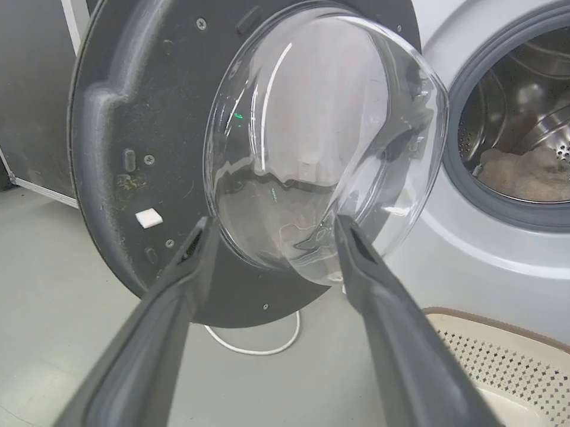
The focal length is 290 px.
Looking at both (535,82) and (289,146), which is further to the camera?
(535,82)

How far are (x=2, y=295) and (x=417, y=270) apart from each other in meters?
1.161

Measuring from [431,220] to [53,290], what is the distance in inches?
41.07

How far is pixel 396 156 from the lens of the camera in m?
0.325

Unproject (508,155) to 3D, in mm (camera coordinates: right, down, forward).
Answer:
(539, -141, 689)

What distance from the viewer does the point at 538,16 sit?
0.366 m

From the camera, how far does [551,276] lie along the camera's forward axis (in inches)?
19.22

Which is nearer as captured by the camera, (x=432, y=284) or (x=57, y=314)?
(x=432, y=284)

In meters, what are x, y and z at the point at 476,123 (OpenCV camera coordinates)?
(0.516, -0.243, 0.771)

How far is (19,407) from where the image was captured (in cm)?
54.9

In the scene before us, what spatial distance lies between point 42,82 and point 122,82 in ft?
2.827

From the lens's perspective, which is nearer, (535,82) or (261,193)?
(261,193)

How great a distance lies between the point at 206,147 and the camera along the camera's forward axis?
0.811 ft

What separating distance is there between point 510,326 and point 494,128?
517 millimetres

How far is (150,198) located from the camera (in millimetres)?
231

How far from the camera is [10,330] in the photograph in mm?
719

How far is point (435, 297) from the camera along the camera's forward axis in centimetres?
62.3

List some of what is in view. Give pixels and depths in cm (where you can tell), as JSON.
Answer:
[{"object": "washing machine door", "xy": [139, 148], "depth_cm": 21.3}, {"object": "white cable", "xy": [259, 353]}, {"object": "white washing machine", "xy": [496, 267], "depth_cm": 52.8}]
